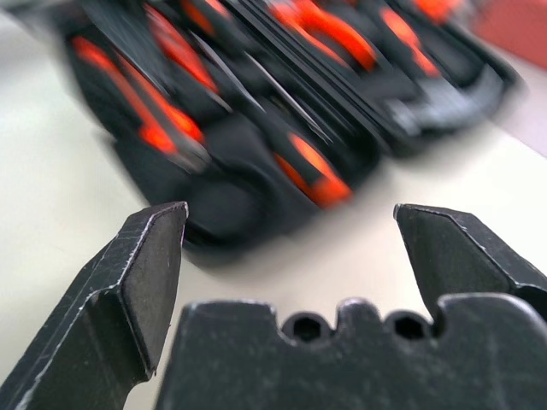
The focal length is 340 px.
Between the point at (120,248) and the point at (460,89), the lens is nearest to the point at (120,248).
The Euclidean distance from the point at (460,89) to the point at (120,248) measures 280 millimeters.
From where the picture was taken, the point at (87,57) is about 233 millimeters away.
The direct distance between the point at (87,57) and the point at (203,52) works out to 80 millimeters.
The point at (203,52) has a depth from the camera of 253 millimeters.
